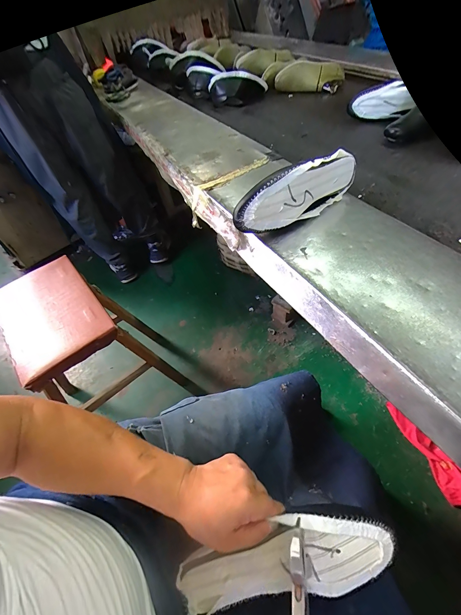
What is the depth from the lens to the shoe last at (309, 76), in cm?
113.2
